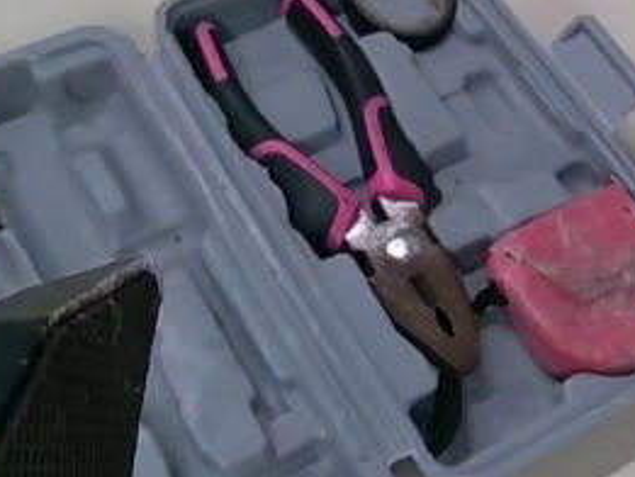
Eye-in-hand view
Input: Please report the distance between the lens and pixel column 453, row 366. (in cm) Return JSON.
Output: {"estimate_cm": 28.3}
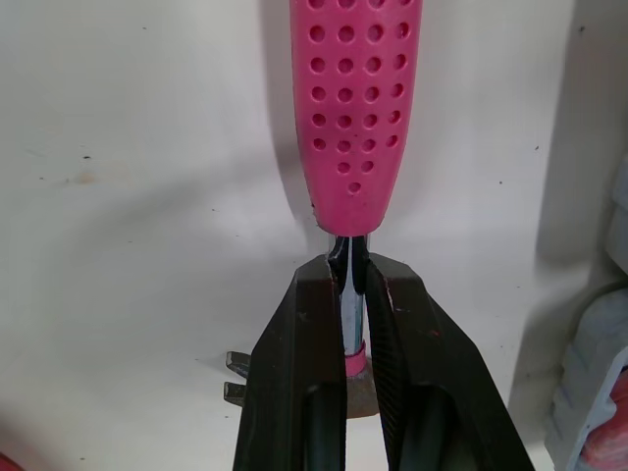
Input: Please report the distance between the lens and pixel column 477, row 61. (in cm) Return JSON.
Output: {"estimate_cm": 7.3}
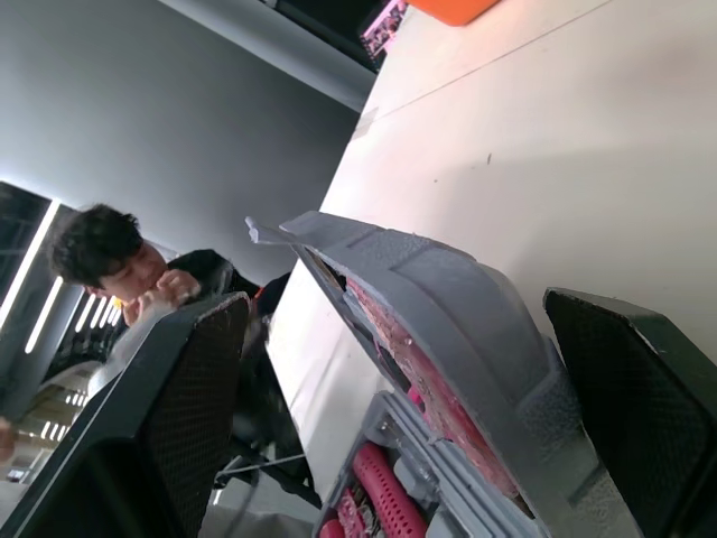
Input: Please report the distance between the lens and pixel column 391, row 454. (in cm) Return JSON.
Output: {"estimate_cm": 26.6}
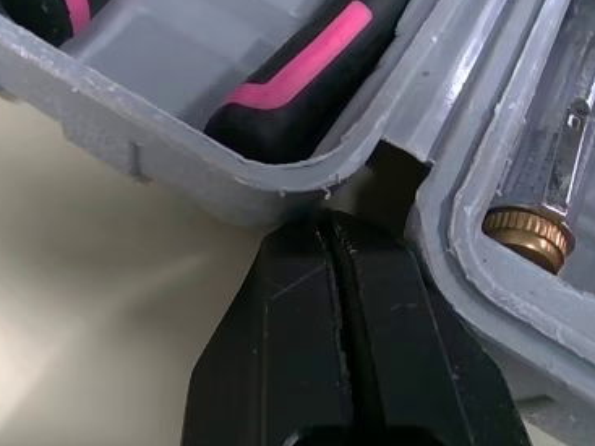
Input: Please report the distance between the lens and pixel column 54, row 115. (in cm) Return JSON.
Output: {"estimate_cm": 9.2}
